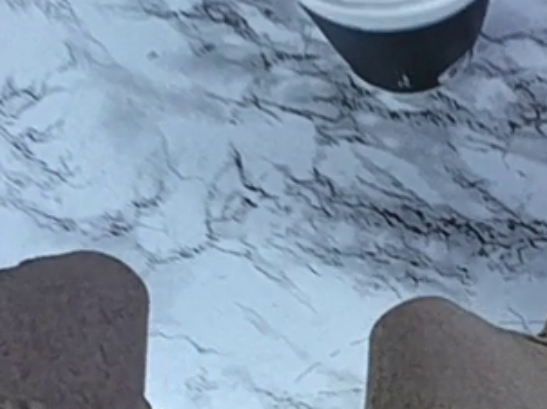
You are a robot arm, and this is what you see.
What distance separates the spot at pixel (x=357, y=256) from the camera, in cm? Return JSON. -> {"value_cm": 27.3}
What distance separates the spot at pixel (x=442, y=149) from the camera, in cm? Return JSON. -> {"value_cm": 26.9}
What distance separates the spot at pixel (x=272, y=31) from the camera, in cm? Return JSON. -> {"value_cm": 30.3}
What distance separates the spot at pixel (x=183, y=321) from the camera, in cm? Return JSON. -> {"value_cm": 29.0}
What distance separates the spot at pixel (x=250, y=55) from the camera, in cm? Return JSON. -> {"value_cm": 30.4}
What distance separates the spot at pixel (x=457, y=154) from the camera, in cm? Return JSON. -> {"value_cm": 26.7}
